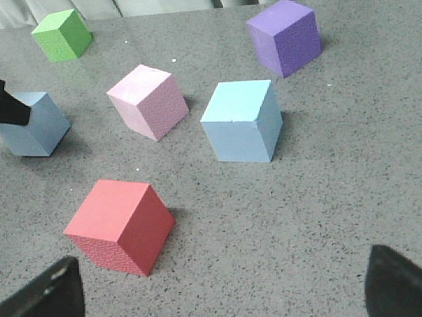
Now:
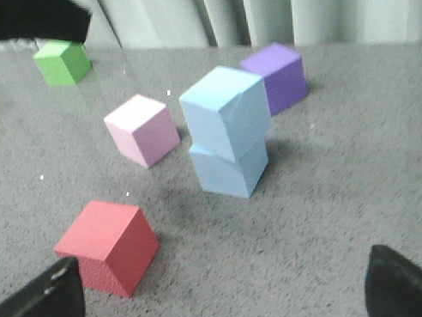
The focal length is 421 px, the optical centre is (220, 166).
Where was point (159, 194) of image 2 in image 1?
[171, 168]
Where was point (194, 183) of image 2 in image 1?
[206, 154]
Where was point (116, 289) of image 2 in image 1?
[132, 268]
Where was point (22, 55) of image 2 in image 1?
[22, 32]
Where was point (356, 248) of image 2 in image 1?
[385, 213]
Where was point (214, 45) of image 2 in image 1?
[219, 6]
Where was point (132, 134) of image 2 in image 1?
[137, 107]
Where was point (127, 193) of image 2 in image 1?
[137, 169]
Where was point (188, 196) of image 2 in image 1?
[201, 168]
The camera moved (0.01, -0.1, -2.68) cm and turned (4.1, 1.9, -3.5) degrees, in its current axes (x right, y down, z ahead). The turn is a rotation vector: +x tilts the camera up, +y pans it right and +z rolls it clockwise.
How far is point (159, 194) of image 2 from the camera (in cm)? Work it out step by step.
Same point in image 1: (171, 168)
Lens distortion: small
Corrected for the turn = (171, 168) rotated by (-4.1, -1.9, 3.5) degrees = (156, 195)
Parallax in x = 156 - 159 = -3 px, too small to triangulate
Depth ≈ 49.8 cm
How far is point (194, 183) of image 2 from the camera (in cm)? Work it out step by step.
Same point in image 1: (206, 154)
Lens distortion: small
Corrected for the turn = (206, 154) rotated by (-4.1, -1.9, 3.5) degrees = (192, 183)
Parallax in x = 192 - 194 = -2 px, too small to triangulate
Depth ≈ 49.8 cm
